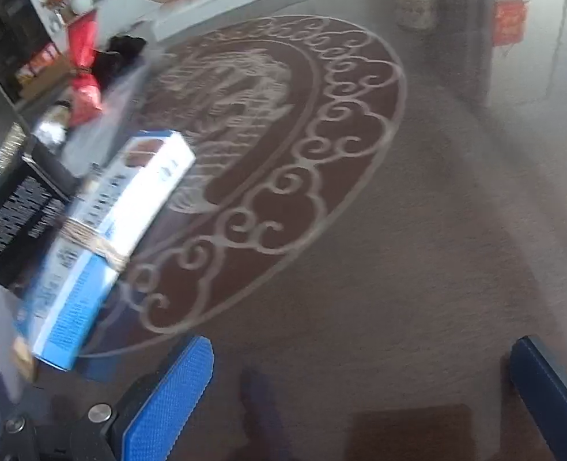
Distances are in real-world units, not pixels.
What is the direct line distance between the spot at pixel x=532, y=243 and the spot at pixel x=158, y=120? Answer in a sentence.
I'd say 10.4 inches.

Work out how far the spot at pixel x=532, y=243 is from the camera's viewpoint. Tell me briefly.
Estimated at 4.7 inches.

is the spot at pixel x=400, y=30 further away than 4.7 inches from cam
yes

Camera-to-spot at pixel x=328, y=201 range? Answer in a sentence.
The spot at pixel x=328, y=201 sits about 6.4 inches away.

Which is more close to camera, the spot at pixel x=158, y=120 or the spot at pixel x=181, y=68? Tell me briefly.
The spot at pixel x=158, y=120.

